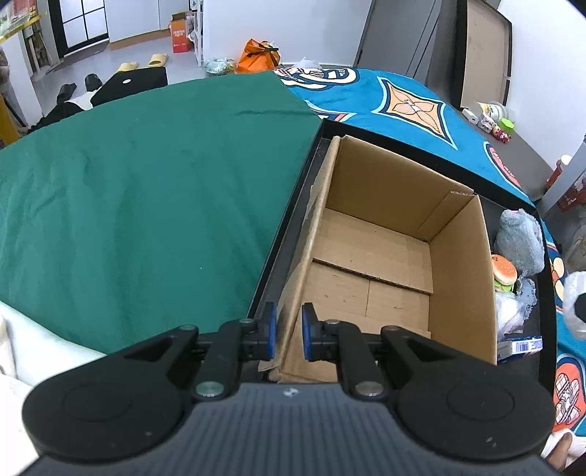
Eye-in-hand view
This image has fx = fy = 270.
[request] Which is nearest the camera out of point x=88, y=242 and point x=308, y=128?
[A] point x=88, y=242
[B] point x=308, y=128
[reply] A
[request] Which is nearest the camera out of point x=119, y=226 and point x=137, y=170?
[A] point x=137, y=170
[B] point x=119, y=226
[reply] B
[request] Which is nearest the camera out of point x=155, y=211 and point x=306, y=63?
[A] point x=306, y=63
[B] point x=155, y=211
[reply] B
